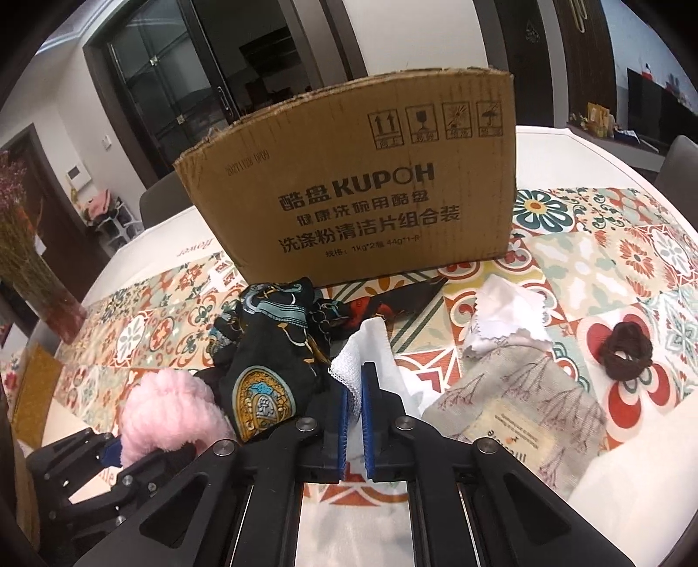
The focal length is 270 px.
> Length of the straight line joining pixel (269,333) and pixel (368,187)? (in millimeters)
Looks like 107mm.
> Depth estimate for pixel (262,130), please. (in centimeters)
The camera is 12.8cm from pixel (262,130).
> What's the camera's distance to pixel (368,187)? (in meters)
Around 0.160m.
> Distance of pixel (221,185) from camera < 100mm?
No
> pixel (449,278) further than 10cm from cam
Yes
